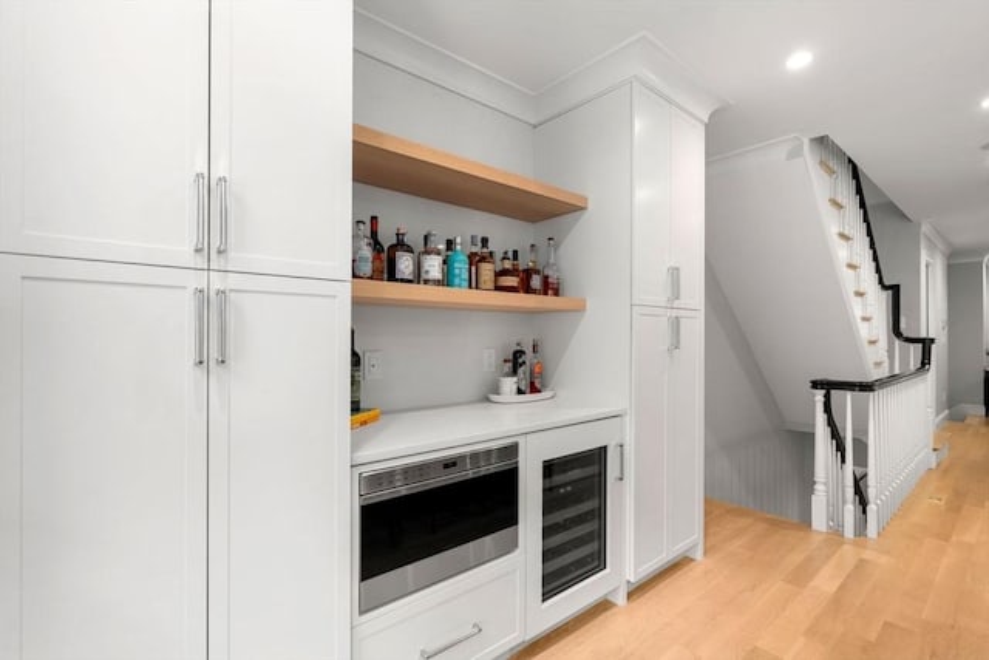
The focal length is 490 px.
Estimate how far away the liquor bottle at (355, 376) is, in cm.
190.3
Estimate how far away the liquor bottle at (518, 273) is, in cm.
240.6
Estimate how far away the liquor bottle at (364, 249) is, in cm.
186.0
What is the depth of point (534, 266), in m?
2.436
